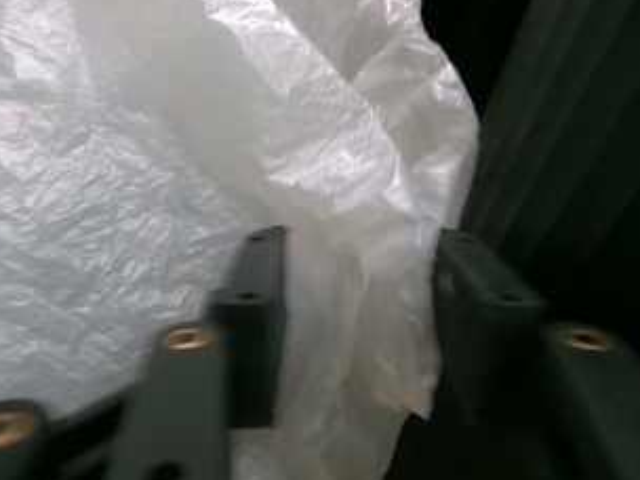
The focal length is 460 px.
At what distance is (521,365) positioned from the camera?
75 millimetres

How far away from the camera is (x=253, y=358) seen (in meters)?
0.08

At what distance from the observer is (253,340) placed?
0.08 meters

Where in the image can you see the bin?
[603,146]

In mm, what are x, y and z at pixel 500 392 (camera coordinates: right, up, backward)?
(30, -26, -77)

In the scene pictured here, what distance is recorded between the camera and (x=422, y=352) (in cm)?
9.8

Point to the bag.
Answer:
(76, 198)

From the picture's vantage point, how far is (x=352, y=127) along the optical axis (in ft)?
0.37

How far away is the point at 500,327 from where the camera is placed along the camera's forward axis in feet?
0.24

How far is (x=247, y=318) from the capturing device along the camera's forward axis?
0.08 m

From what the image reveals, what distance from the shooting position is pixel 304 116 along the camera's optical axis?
0.382 feet

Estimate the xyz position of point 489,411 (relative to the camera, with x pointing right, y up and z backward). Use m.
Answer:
(0.029, -0.030, -0.079)
